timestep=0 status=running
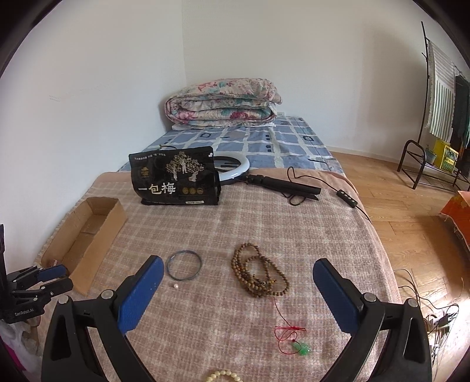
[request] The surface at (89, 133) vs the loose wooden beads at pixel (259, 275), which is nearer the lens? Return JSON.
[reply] {"value": "loose wooden beads at pixel (259, 275)"}
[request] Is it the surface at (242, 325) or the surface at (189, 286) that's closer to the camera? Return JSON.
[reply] {"value": "surface at (242, 325)"}
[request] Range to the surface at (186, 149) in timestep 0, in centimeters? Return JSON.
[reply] {"value_cm": 38.6}
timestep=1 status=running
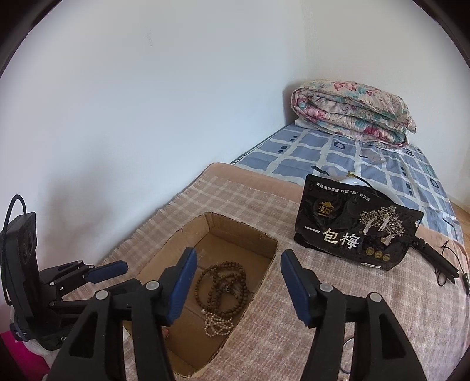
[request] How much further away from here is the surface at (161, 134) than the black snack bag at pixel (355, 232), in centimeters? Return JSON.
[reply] {"value_cm": 13.4}
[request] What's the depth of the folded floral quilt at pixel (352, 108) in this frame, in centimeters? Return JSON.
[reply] {"value_cm": 71.0}
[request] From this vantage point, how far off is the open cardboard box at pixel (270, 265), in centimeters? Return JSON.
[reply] {"value_cm": 25.0}
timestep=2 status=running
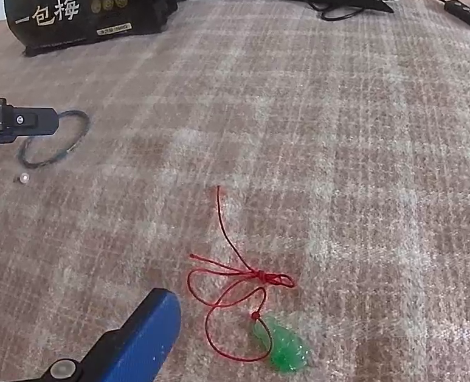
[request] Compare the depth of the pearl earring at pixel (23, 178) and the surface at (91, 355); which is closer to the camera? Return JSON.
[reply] {"value": "surface at (91, 355)"}
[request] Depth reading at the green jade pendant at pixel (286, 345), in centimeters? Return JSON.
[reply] {"value_cm": 15.6}
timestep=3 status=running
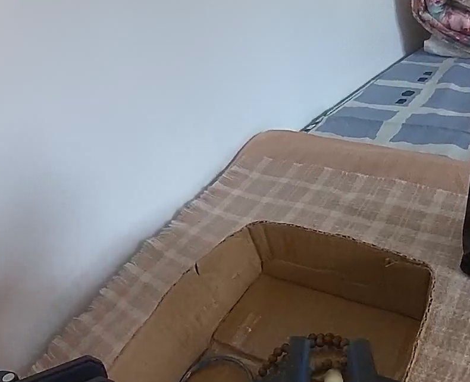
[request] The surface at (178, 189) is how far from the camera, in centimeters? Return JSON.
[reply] {"value_cm": 48.2}
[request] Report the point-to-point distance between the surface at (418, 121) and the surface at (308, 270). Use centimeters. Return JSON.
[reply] {"value_cm": 39.6}
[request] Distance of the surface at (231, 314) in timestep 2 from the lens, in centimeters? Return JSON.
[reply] {"value_cm": 17.2}
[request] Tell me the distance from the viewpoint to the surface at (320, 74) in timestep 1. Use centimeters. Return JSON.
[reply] {"value_cm": 100.8}
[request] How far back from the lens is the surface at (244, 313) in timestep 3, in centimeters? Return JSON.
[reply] {"value_cm": 29.7}
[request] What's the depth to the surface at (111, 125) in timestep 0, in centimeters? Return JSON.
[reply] {"value_cm": 63.5}
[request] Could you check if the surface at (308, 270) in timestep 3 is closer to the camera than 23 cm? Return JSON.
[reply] {"value": false}
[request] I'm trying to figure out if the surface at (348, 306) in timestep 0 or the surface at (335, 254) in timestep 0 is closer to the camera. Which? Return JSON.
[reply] {"value": "surface at (348, 306) in timestep 0"}
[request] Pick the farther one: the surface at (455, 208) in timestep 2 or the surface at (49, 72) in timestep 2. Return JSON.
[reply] {"value": "surface at (49, 72) in timestep 2"}
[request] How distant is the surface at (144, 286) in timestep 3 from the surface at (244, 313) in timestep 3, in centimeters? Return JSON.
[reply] {"value_cm": 13.3}
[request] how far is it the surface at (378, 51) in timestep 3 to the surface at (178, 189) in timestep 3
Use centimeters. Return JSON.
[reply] {"value_cm": 64.8}
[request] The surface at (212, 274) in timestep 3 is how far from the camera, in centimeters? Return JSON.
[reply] {"value_cm": 29.3}
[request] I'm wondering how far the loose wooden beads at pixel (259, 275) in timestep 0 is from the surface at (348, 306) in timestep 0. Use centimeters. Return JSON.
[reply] {"value_cm": 24.9}
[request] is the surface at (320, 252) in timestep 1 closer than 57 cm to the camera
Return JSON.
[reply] {"value": true}
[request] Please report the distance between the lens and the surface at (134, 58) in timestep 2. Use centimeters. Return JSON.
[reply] {"value_cm": 36.2}
